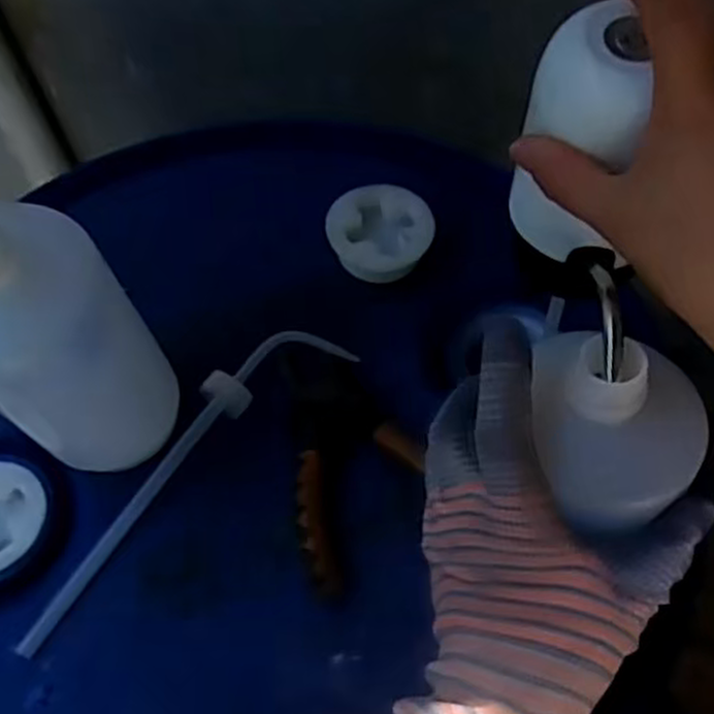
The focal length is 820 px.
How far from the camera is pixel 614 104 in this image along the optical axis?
0.312 m

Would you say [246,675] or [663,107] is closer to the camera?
[663,107]

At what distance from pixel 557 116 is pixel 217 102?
95.3 centimetres

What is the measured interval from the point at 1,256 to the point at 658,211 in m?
0.277

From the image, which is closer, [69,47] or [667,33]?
[667,33]

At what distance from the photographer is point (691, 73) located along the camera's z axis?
0.897 ft

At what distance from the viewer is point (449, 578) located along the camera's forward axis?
322mm

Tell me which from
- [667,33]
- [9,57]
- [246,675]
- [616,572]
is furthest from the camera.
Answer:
[9,57]

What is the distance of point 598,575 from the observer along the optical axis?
30.0 centimetres

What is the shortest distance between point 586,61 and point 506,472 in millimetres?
161

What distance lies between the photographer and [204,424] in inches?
20.79

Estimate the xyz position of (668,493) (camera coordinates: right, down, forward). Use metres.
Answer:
(0.125, 0.055, 0.319)

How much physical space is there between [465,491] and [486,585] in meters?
0.037

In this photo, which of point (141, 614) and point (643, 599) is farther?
point (141, 614)

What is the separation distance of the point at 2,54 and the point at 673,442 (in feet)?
3.857

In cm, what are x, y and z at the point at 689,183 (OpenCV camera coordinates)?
(11.7, -6.1, 28.2)

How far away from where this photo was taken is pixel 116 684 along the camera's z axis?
477mm

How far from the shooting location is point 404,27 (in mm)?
1083

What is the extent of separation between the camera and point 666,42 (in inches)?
10.87

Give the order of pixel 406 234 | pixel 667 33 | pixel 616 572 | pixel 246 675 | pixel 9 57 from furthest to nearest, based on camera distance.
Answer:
pixel 9 57, pixel 406 234, pixel 246 675, pixel 616 572, pixel 667 33

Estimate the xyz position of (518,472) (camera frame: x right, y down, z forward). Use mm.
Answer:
(60, 43, 300)

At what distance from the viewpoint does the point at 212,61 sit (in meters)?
1.161

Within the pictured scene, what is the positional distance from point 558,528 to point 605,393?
0.178 ft
